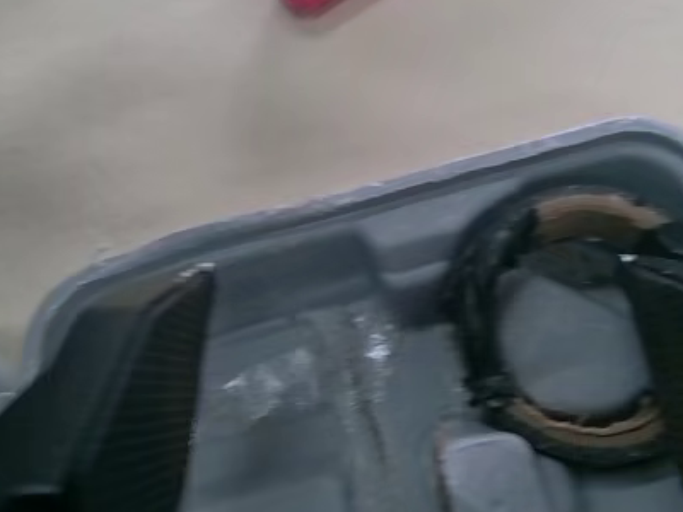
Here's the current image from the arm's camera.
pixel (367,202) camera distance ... 12.0 centimetres.
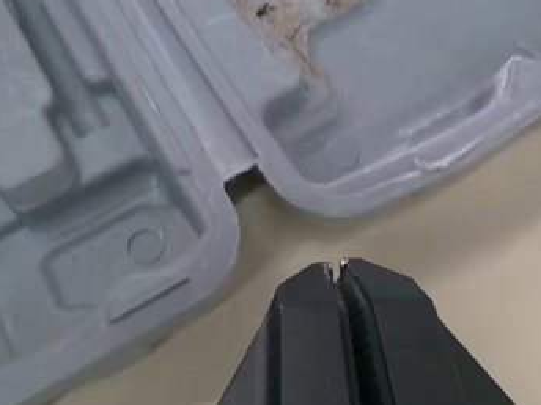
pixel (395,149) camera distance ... 13.1 centimetres.
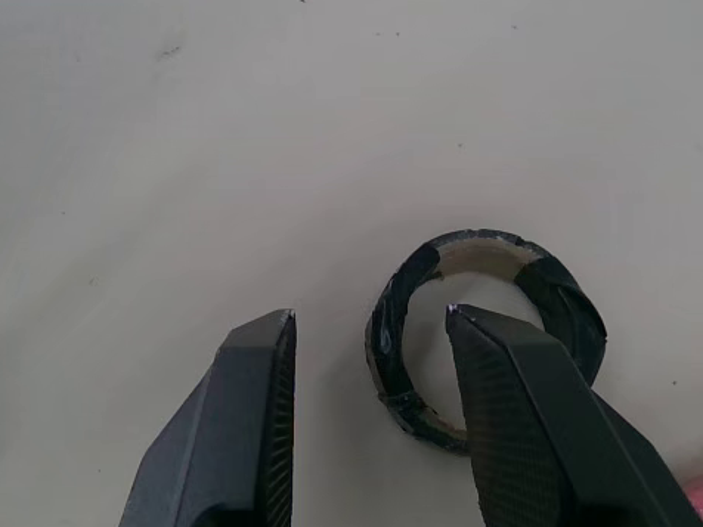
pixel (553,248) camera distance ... 12.7 centimetres.
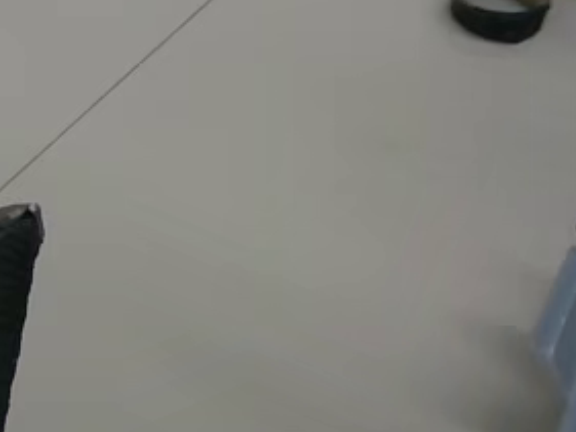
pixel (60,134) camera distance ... 30.7 centimetres.
